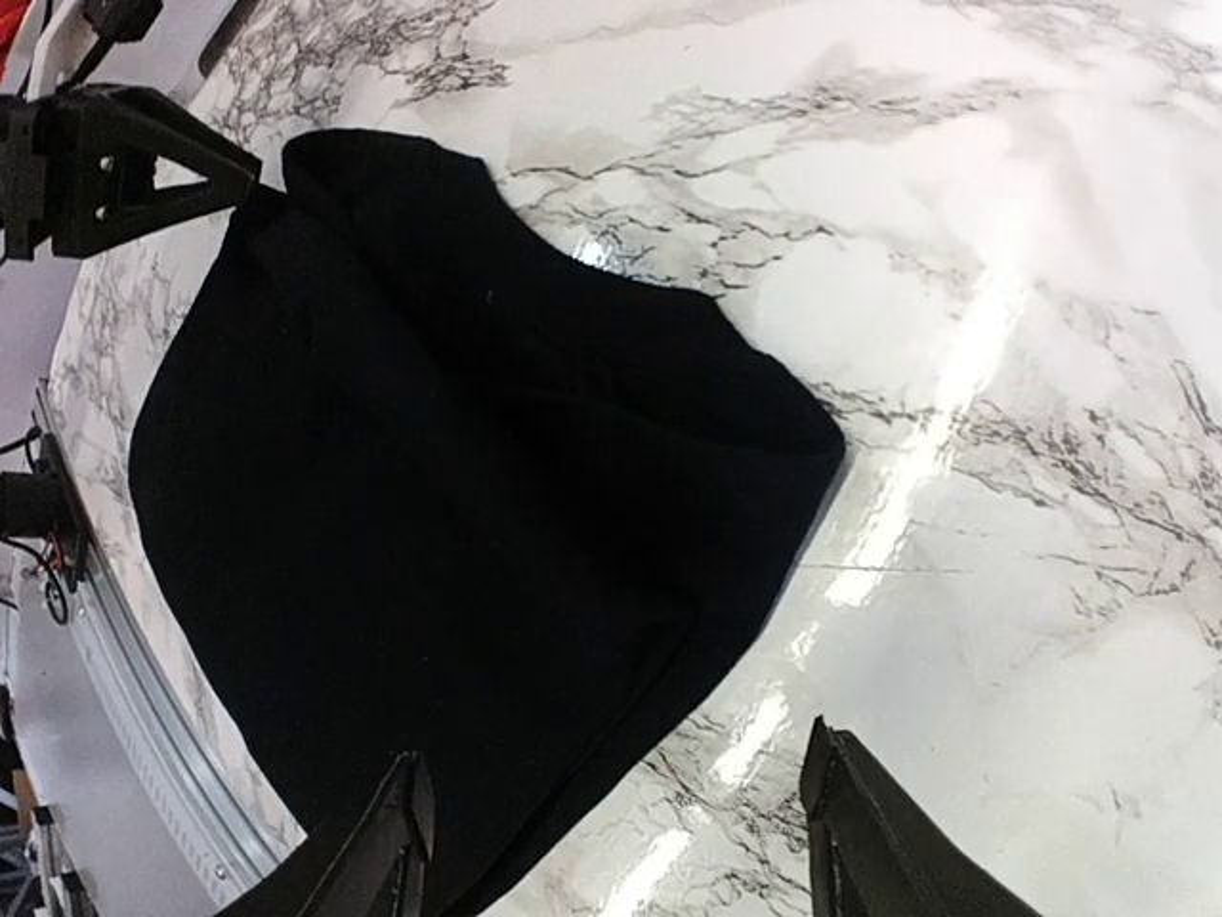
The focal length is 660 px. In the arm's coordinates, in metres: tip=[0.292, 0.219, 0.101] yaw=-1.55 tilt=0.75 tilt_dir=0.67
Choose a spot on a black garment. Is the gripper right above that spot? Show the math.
Black garment: pixel (478, 491)
Where the gripper would land: (758, 672)
Gap right in the picture ≈ -0.080 m
Gap up in the picture ≈ 0.053 m
Picture right, in the arm's axes = (cos(yaw), sin(yaw)) = (cos(-1.55), sin(-1.55)) = (0.021, -1.000)
Picture up, in the arm's axes = (-sin(yaw), cos(yaw)) = (1.000, 0.021)
Move = gap right * picture right + gap up * picture up = -0.080 * (0.021, -1.000) + 0.053 * (1.000, 0.021) = (0.051, 0.081) m
Goal = tip + move = (0.292, 0.219) + (0.051, 0.081) = (0.343, 0.300) m
Length of the move = sqrt(0.051^2 + 0.081^2) = 0.096 m
Lined up (within 0.02 m)? 0.096 >= 0.02, so no
